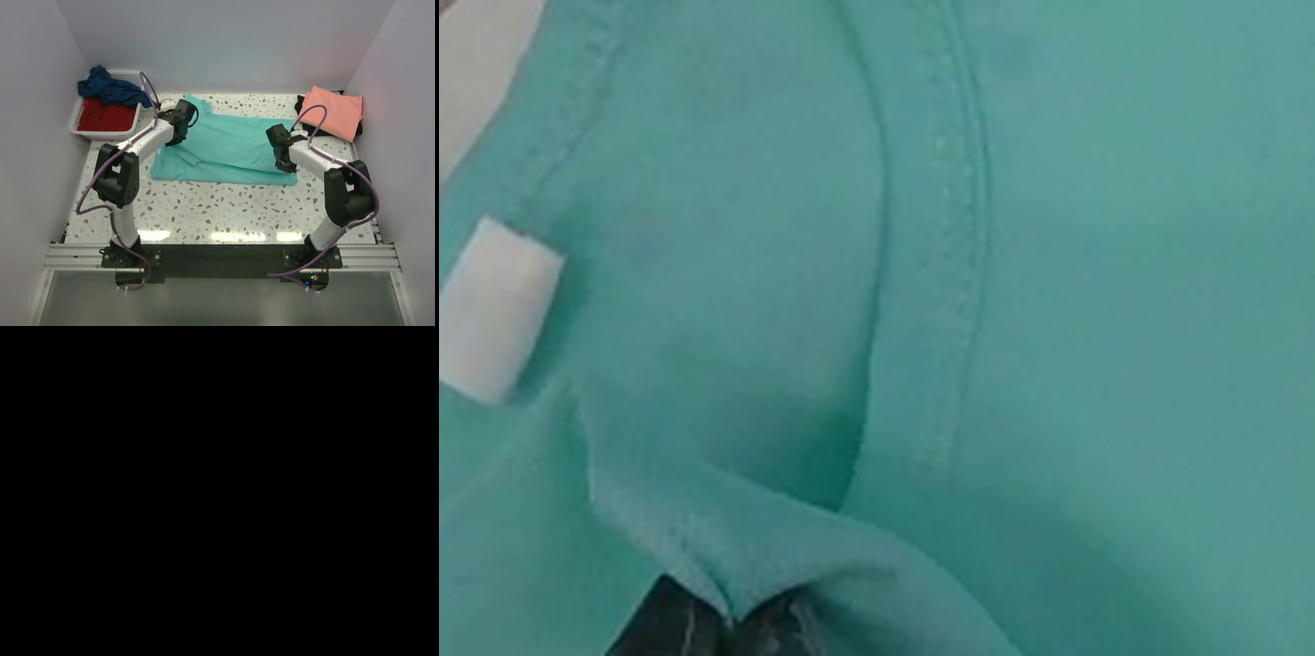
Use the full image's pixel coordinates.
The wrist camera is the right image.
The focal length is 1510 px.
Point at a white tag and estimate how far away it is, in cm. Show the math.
Location: (486, 307)
Edges: (453, 386), (528, 237)
Size in the image = sqrt((528 - 453)^2 + (386 - 237)^2) = 167 px
Real size: about 2.4 cm
Depth = focal length * real size / size in the image = 1510 * 2.4 / 167 = 21.7 cm
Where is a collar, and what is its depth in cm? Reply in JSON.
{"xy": [907, 6], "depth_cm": 21.4}
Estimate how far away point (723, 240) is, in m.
0.224
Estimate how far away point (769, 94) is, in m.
0.220
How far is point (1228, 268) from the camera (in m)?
0.216
